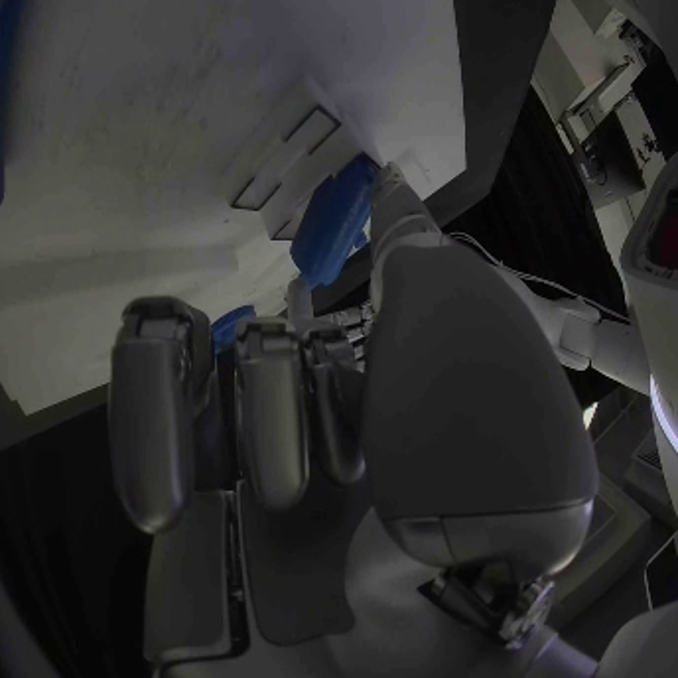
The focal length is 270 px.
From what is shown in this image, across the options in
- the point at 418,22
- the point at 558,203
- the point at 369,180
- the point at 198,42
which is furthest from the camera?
the point at 558,203

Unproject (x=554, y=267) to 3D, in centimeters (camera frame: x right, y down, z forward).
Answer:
(104.8, -25.3, 99.7)

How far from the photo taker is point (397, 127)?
0.14 m

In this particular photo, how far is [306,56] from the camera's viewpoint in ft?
0.23

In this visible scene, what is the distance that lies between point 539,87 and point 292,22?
1.57m

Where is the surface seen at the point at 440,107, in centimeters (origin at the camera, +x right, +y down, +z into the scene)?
(6.5, -12.2, 13.9)

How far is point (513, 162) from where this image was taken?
97.9 cm

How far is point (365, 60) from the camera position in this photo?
83mm

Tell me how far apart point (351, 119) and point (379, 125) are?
24 mm

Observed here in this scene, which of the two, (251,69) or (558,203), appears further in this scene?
(558,203)

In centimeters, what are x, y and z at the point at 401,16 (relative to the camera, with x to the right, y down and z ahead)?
(2.1, -9.8, 6.8)

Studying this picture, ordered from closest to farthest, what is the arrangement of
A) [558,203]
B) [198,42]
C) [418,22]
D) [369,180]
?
[198,42] < [418,22] < [369,180] < [558,203]

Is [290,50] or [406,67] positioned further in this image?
[406,67]

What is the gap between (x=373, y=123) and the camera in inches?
4.95

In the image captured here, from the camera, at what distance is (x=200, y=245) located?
145 millimetres

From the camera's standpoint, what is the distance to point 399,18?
6.9 centimetres

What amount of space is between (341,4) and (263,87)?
3.6cm

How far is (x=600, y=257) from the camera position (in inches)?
33.83

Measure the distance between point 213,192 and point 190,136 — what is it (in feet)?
0.12

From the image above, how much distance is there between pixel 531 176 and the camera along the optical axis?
95.5cm

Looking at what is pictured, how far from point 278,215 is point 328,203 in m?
0.03

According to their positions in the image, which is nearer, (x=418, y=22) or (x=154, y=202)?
(x=418, y=22)

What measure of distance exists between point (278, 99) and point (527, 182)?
4.548ft
